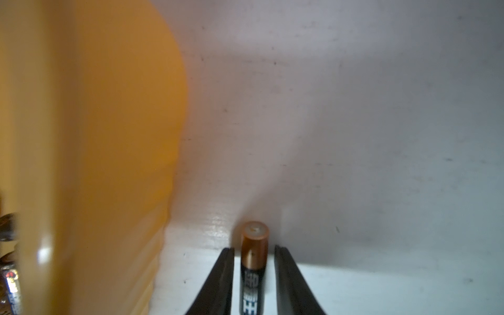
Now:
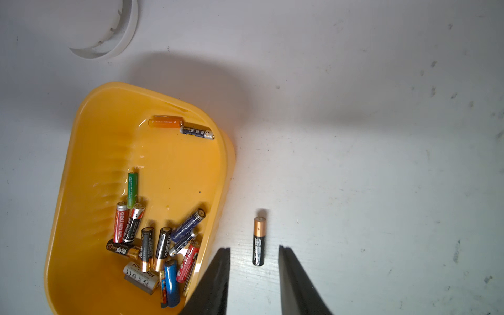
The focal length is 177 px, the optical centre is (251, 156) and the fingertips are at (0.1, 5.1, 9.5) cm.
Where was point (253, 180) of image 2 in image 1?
[239, 140]
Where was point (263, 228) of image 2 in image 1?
[263, 250]
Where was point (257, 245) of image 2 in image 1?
[250, 285]
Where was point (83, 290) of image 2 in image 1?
out of view
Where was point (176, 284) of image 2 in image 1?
out of view
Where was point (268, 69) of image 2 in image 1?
out of view
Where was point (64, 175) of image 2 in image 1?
out of view
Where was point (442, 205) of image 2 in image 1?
out of view
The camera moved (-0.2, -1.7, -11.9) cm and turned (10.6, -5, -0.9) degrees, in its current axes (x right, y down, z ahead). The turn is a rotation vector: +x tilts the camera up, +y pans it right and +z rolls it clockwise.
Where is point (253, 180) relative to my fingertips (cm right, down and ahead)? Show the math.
In image 1: (239, 140)
Lens distortion: small
With the camera's turn undone = (239, 140) rotated by (-10.6, 5, 0.9) degrees = (255, 173)
Shift in y = 173 - 180 = -7 px, too small to triangulate
Estimated depth ≈ 20.6 cm
Right of the camera ≈ 0.3 cm
Down from the camera ≈ 2.6 cm
Offset = (right, down, depth) - fingertips = (0.3, 2.6, 20.6) - (0.1, 5.1, 9.5) = (0.2, -2.5, 11.1) cm
If I closed now, would that point be between the fingertips? no
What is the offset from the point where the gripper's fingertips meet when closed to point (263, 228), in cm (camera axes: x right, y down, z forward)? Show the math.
In image 1: (263, 250)
Lens distortion: small
With the camera's turn undone = (263, 250) rotated by (-10.6, 5, 0.9) degrees = (279, 299)
Shift in y = 299 - 228 = 71 px
Pixels from centre = 299 - 156 = 143 px
Depth = (focal length * move down - pixels from centre * move ahead) / shift = (177 * (-1.7) - 143 * (-11.9)) / 71 = (-300.9 - (-1701.7)) / 71 = 1400.8 / 71 = 19.7 cm
Right of the camera ≈ 1.4 cm
Down from the camera ≈ 7.5 cm
Offset = (right, down, depth) - fingertips = (1.4, 7.5, 19.7) - (0.1, 5.1, 9.5) = (1.3, 2.4, 10.2) cm
If I closed now, would that point be between the fingertips? no
